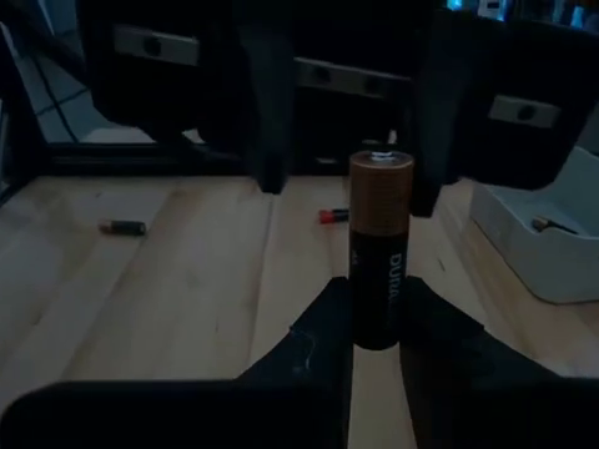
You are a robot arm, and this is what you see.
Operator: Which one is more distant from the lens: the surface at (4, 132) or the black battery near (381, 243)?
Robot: surface at (4, 132)
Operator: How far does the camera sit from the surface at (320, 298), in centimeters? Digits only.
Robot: 9.0
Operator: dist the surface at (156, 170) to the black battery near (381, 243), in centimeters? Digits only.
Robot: 55.2
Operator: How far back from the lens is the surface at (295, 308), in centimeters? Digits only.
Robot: 36.3
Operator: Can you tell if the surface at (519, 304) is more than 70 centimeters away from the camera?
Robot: No.
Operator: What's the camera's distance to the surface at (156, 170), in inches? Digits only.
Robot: 23.2
